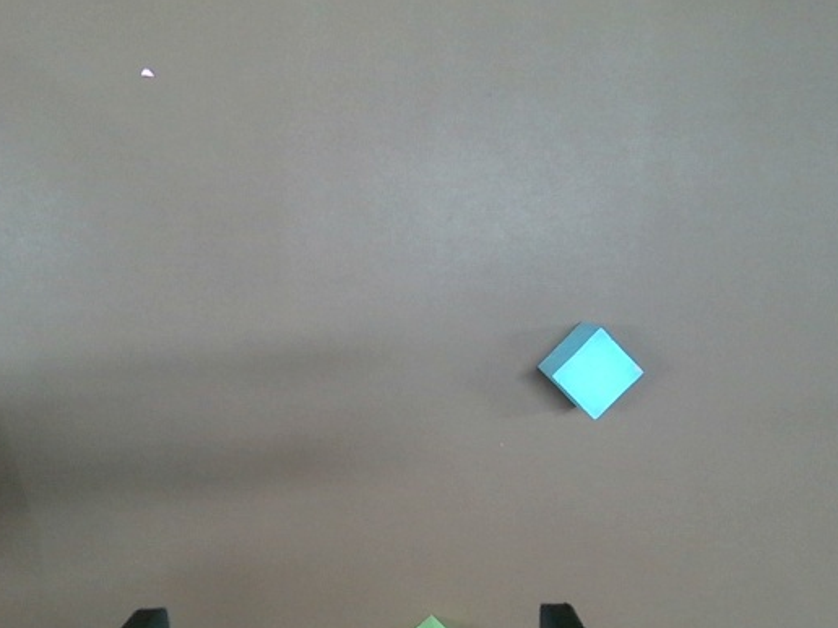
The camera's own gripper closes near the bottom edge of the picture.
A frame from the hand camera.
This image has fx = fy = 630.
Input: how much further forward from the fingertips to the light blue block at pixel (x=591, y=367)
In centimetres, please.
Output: 39.6 centimetres
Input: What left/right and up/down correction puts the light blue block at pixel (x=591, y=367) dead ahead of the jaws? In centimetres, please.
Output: right 18.6 centimetres, up 3.0 centimetres
